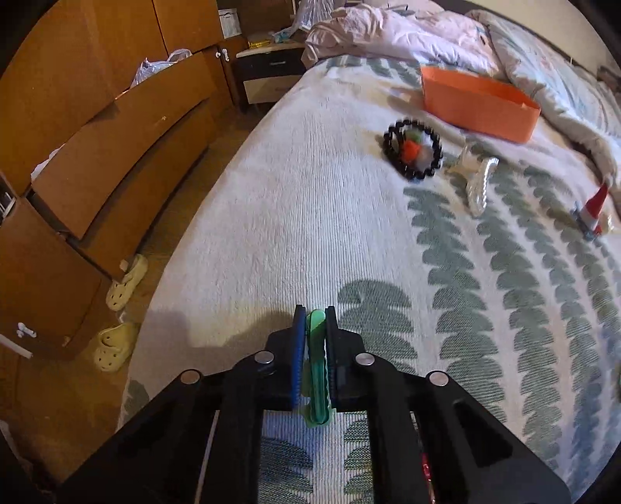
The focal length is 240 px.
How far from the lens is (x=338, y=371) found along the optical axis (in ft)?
0.223

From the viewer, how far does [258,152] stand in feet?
0.861

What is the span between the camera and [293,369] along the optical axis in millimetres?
69

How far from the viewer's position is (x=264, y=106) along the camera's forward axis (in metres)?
1.274

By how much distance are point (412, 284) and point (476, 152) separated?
210 mm

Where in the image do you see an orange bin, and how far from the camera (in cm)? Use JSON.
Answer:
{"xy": [478, 104], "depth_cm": 21.5}

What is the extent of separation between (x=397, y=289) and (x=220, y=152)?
1170 millimetres

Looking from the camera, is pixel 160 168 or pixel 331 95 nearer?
pixel 331 95

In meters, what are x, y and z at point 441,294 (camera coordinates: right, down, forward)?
(0.085, 0.027, 0.139)

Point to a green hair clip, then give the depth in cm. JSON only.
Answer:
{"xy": [316, 349], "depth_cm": 10.4}

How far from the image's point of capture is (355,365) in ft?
0.227

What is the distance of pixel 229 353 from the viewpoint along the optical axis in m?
0.129

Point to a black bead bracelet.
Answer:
[412, 150]

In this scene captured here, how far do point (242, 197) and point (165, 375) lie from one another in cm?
16.7

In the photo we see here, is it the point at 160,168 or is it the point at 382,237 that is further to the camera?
the point at 160,168

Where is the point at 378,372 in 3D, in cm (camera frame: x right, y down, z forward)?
(2.0, 3.6, 6.4)

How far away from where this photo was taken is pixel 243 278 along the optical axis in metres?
0.158

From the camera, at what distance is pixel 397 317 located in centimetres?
13.3

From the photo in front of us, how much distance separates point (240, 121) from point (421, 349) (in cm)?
149.7

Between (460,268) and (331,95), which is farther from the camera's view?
(331,95)
